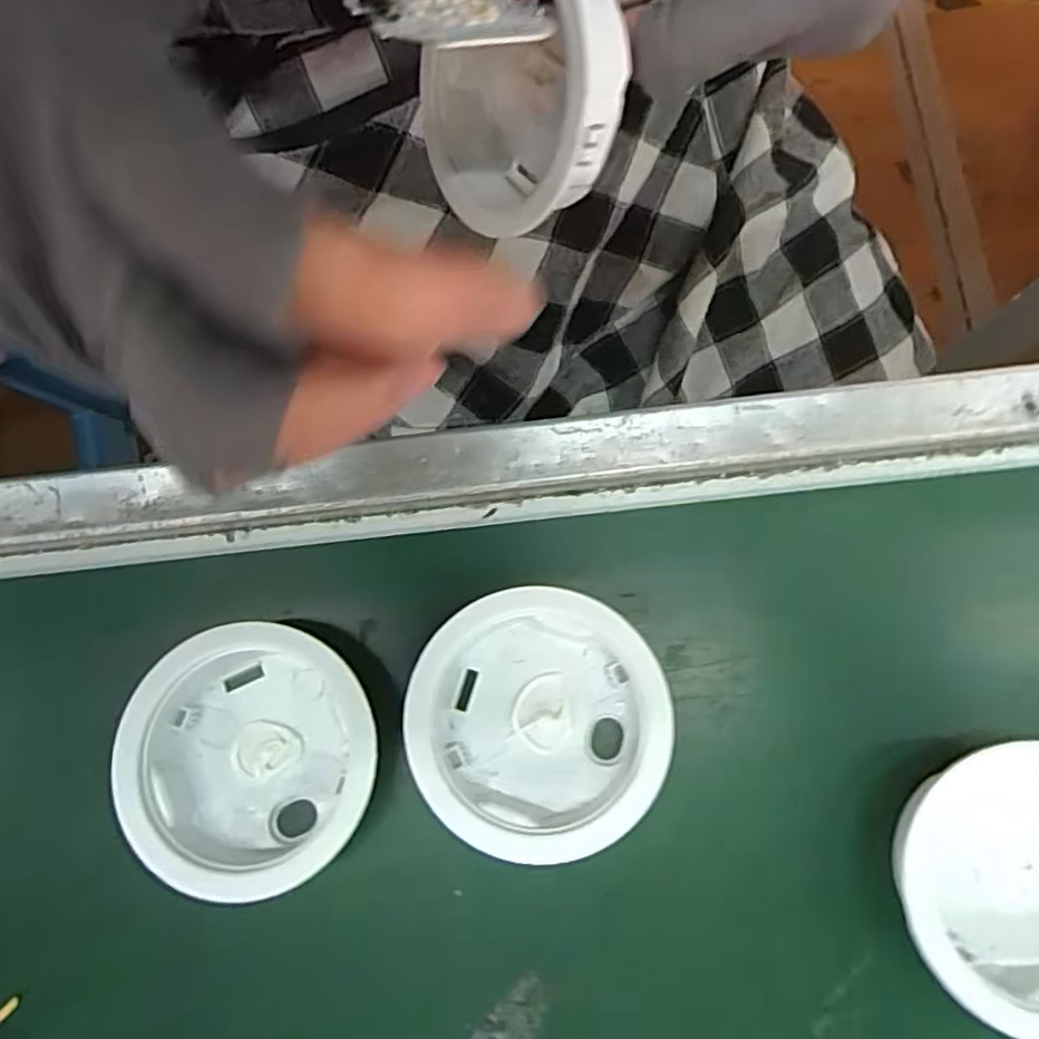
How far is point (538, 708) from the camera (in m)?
0.198
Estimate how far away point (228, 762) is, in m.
0.199
